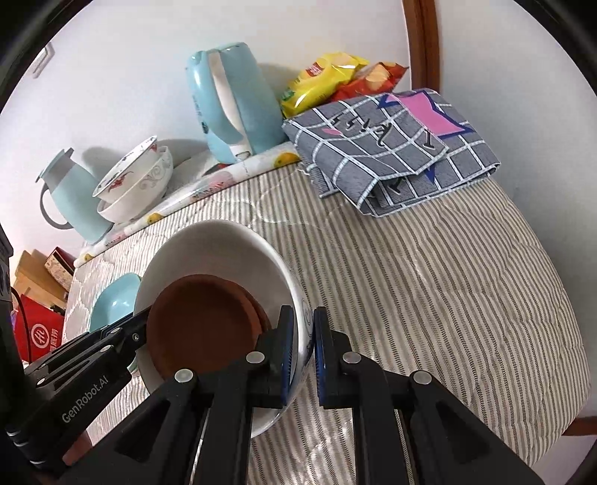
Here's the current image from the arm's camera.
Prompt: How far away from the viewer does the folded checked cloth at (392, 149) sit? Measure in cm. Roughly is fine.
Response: It's roughly 25 centimetres from the lens.

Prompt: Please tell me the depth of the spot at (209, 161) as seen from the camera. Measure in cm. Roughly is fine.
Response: 41 centimetres.

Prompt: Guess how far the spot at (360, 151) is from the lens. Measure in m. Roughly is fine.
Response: I'd say 0.24 metres.

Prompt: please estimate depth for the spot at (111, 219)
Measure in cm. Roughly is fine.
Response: About 32 centimetres from the camera.

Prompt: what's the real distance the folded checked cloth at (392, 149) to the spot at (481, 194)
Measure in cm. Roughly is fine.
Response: Estimated: 14 centimetres.

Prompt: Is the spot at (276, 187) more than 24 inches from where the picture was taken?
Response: No

